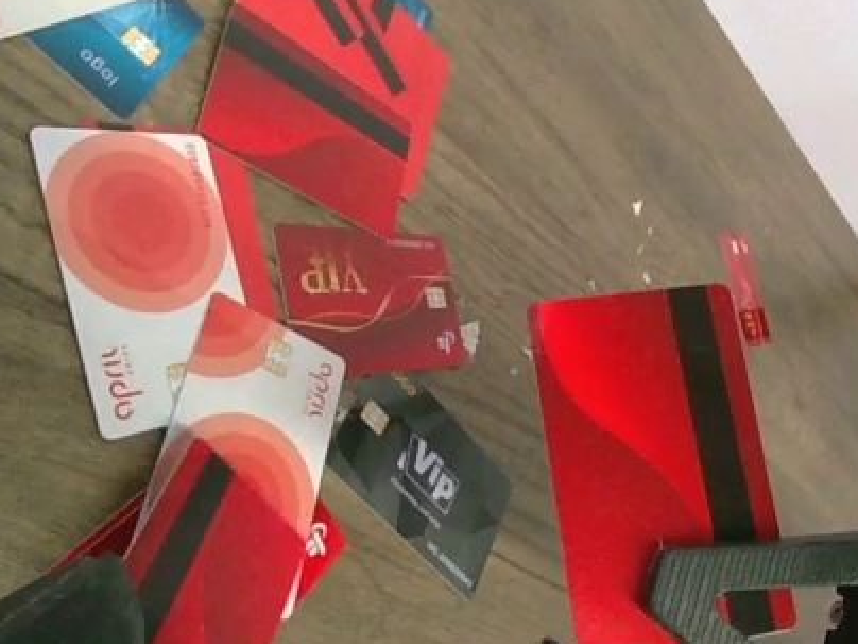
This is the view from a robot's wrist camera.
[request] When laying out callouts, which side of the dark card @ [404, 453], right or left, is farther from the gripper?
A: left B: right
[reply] A
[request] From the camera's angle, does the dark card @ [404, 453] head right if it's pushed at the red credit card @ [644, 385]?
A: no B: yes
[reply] B
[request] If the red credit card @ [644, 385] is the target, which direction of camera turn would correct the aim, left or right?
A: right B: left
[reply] A
